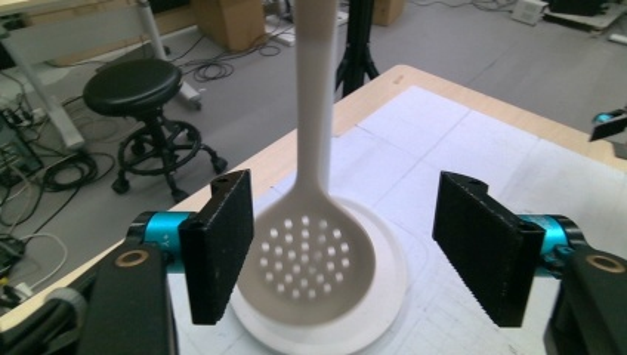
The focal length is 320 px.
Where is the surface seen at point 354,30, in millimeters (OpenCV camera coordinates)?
(174, -634, 1378)

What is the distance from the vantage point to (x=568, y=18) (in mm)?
2502

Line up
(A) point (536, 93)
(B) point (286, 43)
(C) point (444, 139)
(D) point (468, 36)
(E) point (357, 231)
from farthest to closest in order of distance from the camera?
1. (D) point (468, 36)
2. (B) point (286, 43)
3. (A) point (536, 93)
4. (C) point (444, 139)
5. (E) point (357, 231)

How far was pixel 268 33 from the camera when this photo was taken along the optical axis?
7.430 feet

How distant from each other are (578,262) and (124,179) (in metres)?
1.446

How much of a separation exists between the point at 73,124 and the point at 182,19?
1300mm

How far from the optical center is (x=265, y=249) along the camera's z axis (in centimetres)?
22.7

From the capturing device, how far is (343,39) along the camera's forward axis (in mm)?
2355

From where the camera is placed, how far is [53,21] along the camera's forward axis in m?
1.414

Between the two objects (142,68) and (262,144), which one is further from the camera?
(262,144)

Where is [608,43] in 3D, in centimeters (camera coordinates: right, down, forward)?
(215.0, -97.8, 233.1)

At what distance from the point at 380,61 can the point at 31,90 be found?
199.6 cm

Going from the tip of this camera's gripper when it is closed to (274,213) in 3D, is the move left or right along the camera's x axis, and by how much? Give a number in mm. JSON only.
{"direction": "left", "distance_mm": 37}

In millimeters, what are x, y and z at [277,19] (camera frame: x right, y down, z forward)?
(-273, -1176, 2386)

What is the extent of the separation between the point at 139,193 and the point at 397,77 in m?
1.109

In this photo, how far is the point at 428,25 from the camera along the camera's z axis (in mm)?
2520

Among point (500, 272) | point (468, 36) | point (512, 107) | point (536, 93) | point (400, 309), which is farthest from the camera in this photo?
point (468, 36)

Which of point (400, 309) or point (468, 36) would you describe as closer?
point (400, 309)

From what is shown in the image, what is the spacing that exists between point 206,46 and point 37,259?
163.8 cm

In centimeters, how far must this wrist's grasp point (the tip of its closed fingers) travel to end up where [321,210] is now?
11.2

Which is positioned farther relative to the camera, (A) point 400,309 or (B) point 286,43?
(B) point 286,43

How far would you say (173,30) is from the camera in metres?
2.369

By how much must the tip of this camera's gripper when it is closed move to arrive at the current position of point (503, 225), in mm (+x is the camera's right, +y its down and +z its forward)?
(34, 3, -41)

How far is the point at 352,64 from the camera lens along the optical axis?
1.480 m

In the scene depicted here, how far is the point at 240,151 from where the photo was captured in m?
1.482

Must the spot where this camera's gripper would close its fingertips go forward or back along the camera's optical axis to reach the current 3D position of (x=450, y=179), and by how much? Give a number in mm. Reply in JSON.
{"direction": "back", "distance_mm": 17}

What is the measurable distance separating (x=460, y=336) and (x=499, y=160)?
306mm
